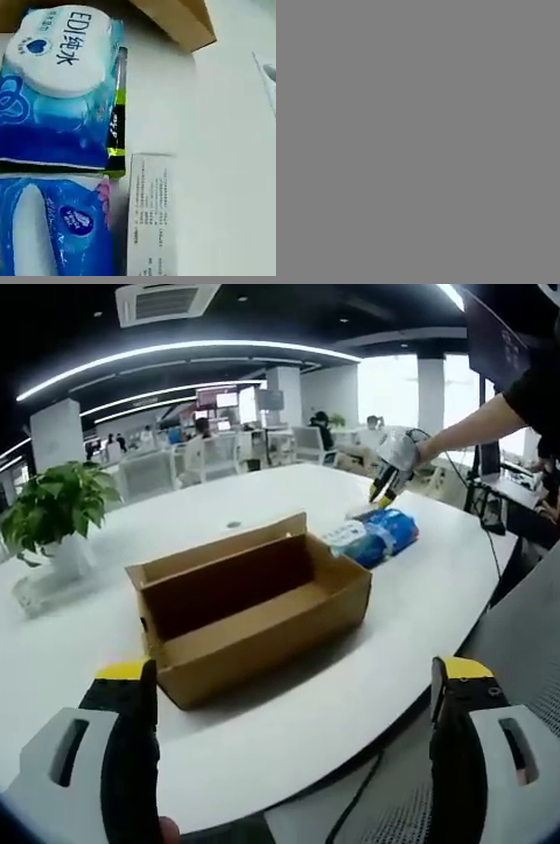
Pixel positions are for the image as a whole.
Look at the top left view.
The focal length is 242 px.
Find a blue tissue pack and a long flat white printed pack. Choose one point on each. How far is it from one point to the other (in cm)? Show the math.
Blue tissue pack: at (43, 254), depth ≈ 10.5 cm
Long flat white printed pack: at (150, 237), depth ≈ 12.3 cm
Gap in the image plane ≈ 5.2 cm
Depth gap = 12.3 - 10.5 = 1.8 cm
Distance = √(gap in the image plane² + depth gap²) = √(5.2² + 1.8²) = 5.5 cm
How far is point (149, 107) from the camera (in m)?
0.233
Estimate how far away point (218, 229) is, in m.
0.218
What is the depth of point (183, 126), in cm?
24.1
